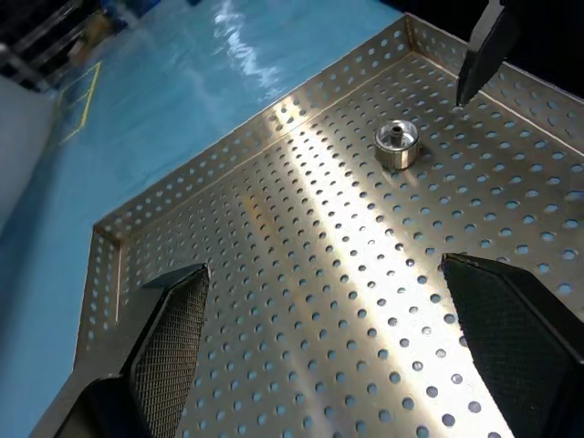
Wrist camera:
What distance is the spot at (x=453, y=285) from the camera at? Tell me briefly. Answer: 101 mm or so.
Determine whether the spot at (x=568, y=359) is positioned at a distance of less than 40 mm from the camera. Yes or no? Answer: No.
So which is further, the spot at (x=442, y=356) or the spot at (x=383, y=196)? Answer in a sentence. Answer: I think the spot at (x=383, y=196).
